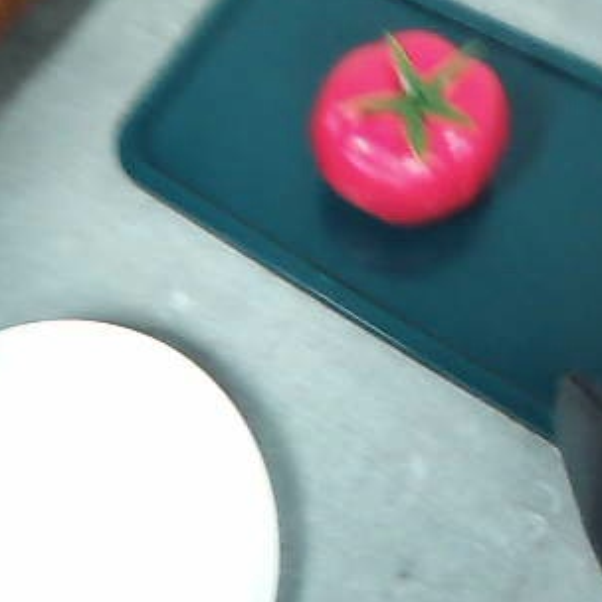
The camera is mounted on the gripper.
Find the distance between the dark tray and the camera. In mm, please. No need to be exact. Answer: 386 millimeters
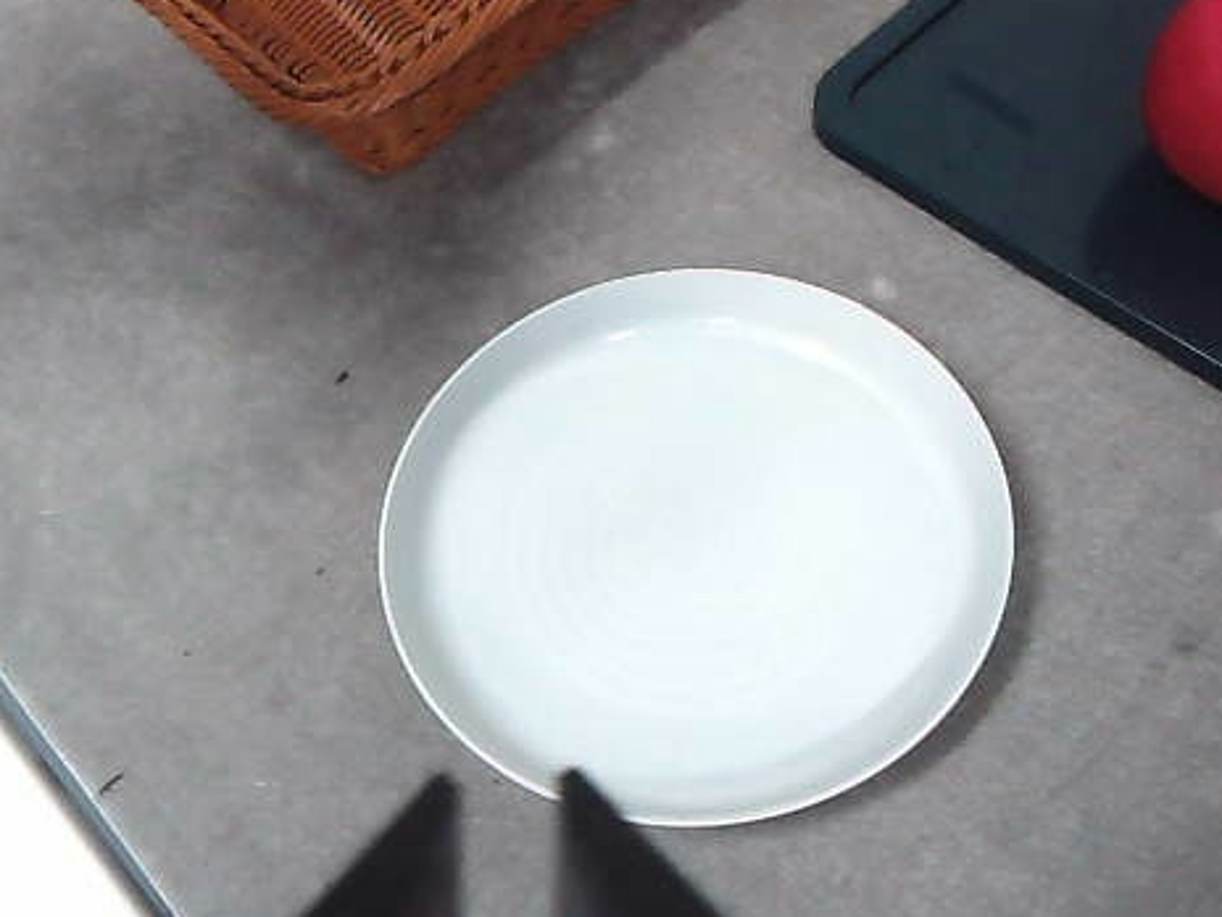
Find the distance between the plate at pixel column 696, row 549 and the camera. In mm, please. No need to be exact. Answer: 364 millimeters
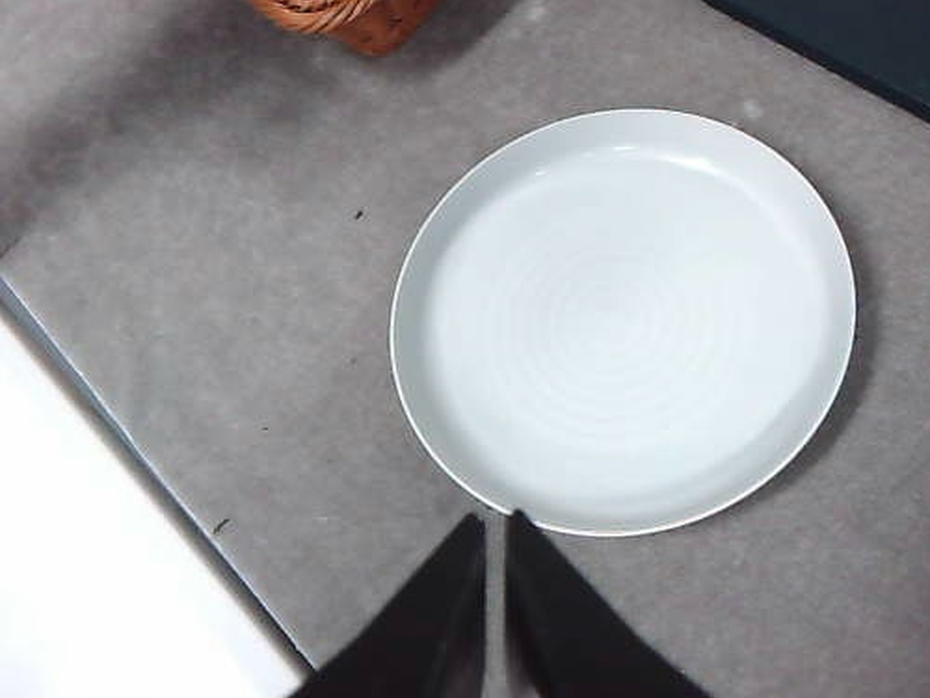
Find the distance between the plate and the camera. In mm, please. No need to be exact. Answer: 349 millimeters
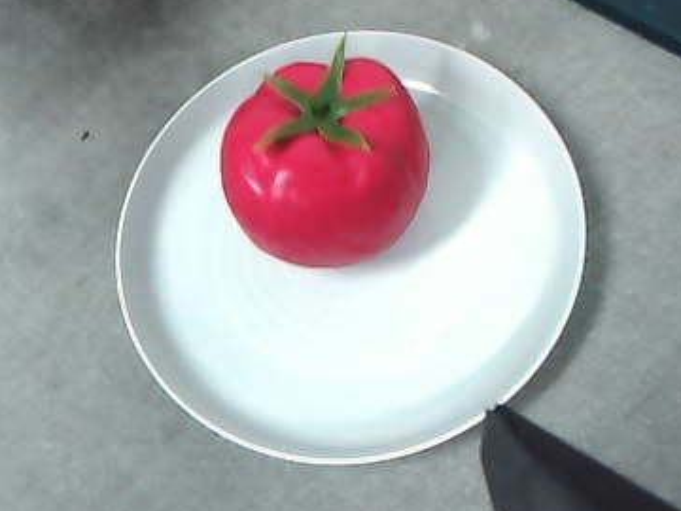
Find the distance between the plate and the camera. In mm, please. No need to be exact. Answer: 331 millimeters
